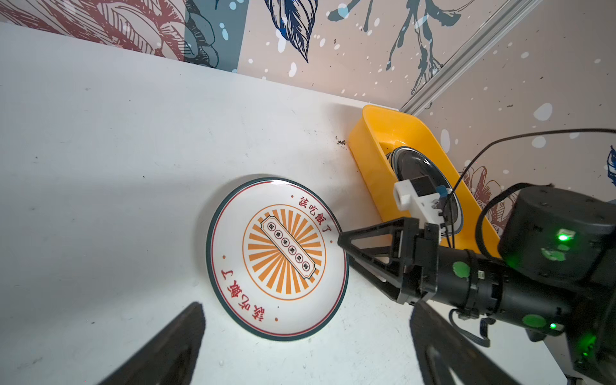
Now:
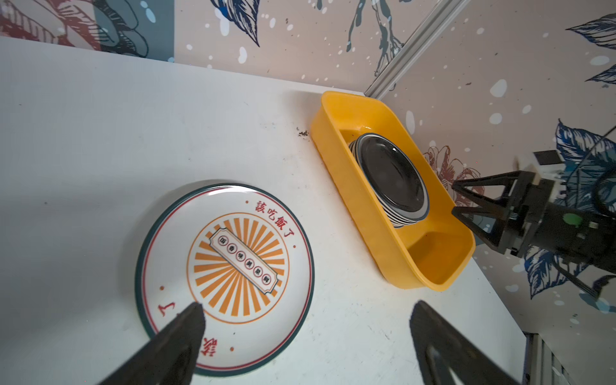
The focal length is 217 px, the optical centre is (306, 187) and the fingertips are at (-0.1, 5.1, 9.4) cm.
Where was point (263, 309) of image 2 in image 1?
[303, 291]
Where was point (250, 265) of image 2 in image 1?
[293, 251]
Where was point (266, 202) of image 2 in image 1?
[308, 199]
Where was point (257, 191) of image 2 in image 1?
[301, 187]
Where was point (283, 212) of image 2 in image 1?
[322, 209]
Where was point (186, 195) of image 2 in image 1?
[244, 184]
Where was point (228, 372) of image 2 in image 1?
[273, 337]
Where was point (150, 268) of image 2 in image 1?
[216, 240]
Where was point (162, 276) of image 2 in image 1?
[224, 248]
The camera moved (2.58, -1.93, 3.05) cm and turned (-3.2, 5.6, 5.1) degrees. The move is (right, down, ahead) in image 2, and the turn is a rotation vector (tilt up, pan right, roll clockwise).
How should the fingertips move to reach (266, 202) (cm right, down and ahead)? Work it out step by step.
In image 1: (308, 199)
Lens distortion: small
Without the rotation = (308, 199) rotated by (3.2, -5.6, -5.1) degrees = (287, 188)
Parallax in x = 287 − 266 = 21 px
Pixels from centre = 287 − 306 = -19 px
Depth = (focal length × move right − pixels from centre × move ahead) / parallax = (217 × 2.58 − (-19) × 3.05) / 21 = (559.86 − (-57.95)) / 21 = 617.81 / 21 = 29.4 cm
Right of the camera = (x − centre x) × depth / focal length = (266 − 306) × 29.4 / 217 = -5.4 cm
Down from the camera = (y − centre y) × depth / focal length = (202 − 187) × 29.4 / 217 = 2.0 cm
Offset = (right, down, depth) − fingertips = (-5.4, 2.0, 29.4) − (-0.1, 5.1, 9.4) = (-5.3, -3.1, 20.0) cm
Is that point where the fingertips would close? no
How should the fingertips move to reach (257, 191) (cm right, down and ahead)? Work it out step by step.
In image 1: (301, 187)
Lens distortion: small
Without the rotation = (301, 187) rotated by (3.2, -5.6, -5.1) degrees = (279, 176)
Parallax in x = 279 − 257 = 22 px
Pixels from centre = 279 − 306 = -27 px
Depth = (focal length × move right − pixels from centre × move ahead) / parallax = (217 × 2.58 − (-27) × 3.05) / 22 = (559.86 − (-82.35)) / 22 = 642.21 / 22 = 29.2 cm
Right of the camera = (x − centre x) × depth / focal length = (257 − 306) × 29.2 / 217 = -6.6 cm
Down from the camera = (y − centre y) × depth / focal length = (191 − 187) × 29.2 / 217 = 0.5 cm
Offset = (right, down, depth) − fingertips = (-6.6, 0.5, 29.2) − (-0.1, 5.1, 9.4) = (-6.5, -4.6, 19.8) cm
Is that point where the fingertips would close? no
